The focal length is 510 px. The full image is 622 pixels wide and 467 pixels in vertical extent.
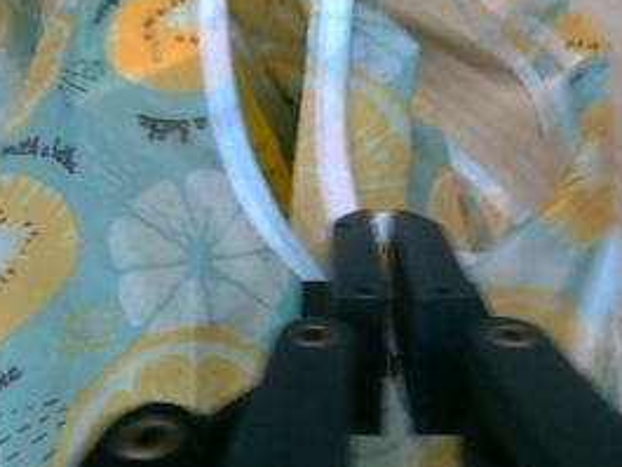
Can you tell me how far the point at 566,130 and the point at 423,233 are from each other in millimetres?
138

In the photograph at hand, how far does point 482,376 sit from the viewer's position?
0.208 feet

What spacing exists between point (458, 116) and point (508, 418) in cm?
19.2

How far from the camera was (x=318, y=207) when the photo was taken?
0.13 meters

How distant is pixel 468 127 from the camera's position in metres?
0.22

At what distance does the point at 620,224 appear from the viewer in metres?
0.18

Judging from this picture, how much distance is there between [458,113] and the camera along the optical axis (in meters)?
0.23

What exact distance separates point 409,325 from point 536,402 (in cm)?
2.7

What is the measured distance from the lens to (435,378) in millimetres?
78

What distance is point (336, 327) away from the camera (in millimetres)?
73

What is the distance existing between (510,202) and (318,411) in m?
0.17

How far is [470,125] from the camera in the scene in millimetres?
223

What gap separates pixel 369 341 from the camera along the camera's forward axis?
0.262ft

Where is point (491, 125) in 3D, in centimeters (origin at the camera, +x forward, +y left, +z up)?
(22.0, -8.0, 4.8)

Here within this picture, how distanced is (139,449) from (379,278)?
0.143 feet

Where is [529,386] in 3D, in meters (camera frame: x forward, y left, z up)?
(0.059, -0.025, -0.018)

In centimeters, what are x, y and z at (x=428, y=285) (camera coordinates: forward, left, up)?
(8.0, -1.9, -0.8)

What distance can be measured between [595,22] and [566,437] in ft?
0.80
